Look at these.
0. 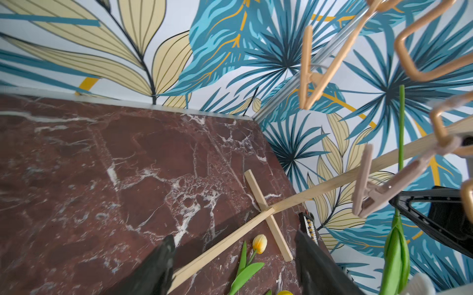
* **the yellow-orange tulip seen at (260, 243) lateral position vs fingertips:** Right 61 millimetres.
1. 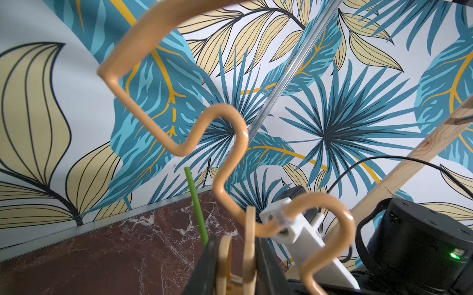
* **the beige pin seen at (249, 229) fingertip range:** 13 millimetres.
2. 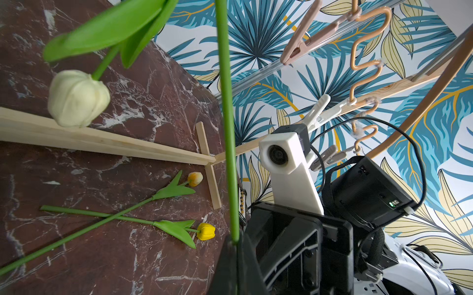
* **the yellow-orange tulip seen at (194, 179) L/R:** Left.
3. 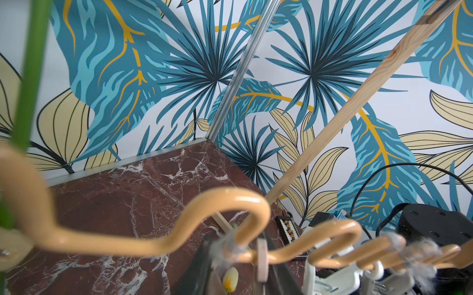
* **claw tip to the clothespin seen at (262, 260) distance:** 25 millimetres.
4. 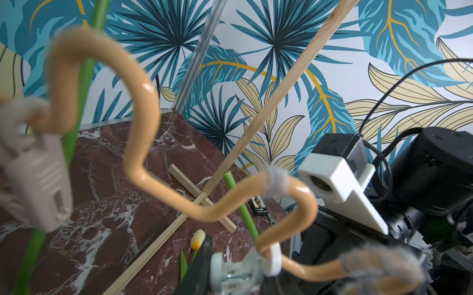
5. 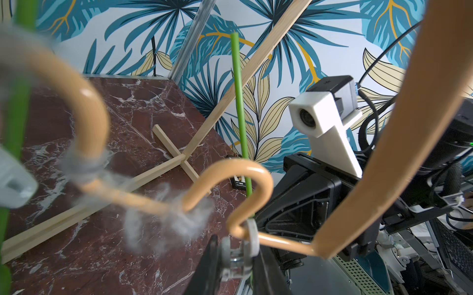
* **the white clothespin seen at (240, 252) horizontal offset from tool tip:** Right 2 millimetres.
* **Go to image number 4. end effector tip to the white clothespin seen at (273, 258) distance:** 28 millimetres.
